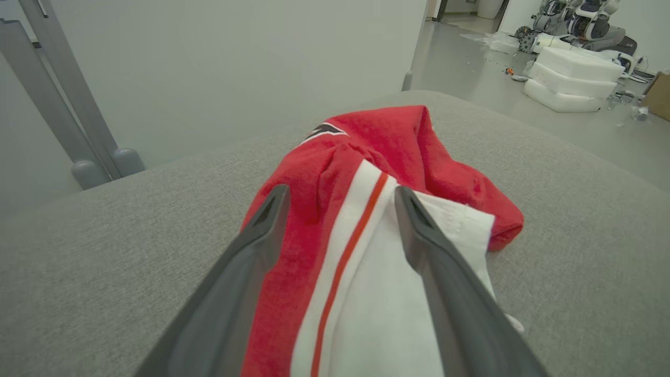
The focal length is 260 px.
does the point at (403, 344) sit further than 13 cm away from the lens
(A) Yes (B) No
B
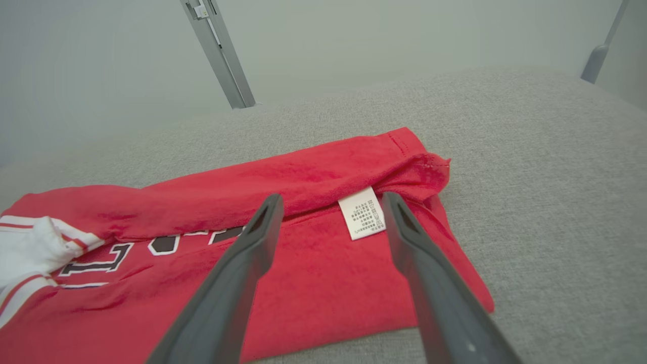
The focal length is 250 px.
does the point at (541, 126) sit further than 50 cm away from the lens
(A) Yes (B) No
B
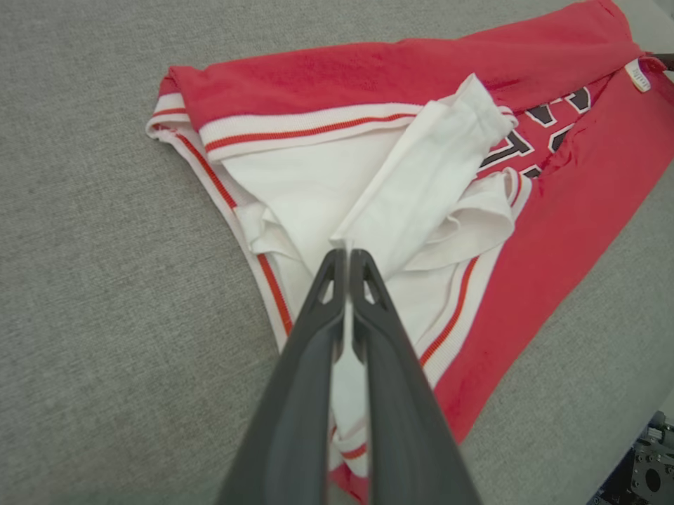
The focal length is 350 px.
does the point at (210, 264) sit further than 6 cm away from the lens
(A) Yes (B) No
A
